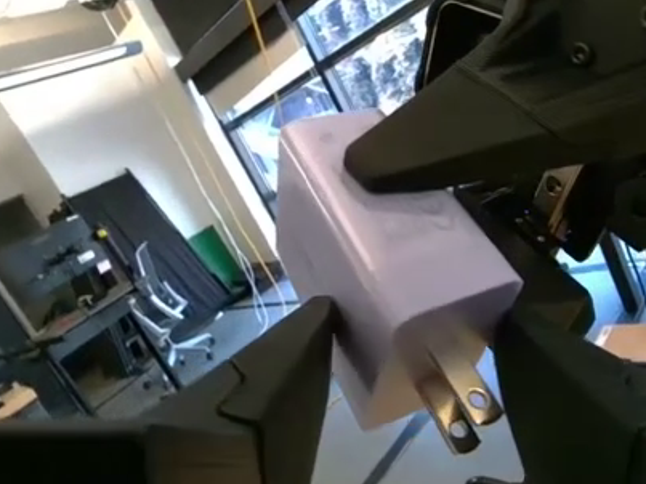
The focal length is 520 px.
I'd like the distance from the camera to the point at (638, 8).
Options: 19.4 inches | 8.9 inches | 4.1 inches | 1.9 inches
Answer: 4.1 inches
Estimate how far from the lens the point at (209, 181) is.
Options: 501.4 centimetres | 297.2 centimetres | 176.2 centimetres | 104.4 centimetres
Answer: 501.4 centimetres
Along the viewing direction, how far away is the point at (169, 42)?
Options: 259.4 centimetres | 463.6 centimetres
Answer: 463.6 centimetres
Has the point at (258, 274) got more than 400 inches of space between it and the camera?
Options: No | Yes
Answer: No
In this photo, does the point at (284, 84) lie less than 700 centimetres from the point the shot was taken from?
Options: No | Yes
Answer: Yes
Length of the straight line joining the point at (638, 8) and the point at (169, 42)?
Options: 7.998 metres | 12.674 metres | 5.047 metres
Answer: 5.047 metres
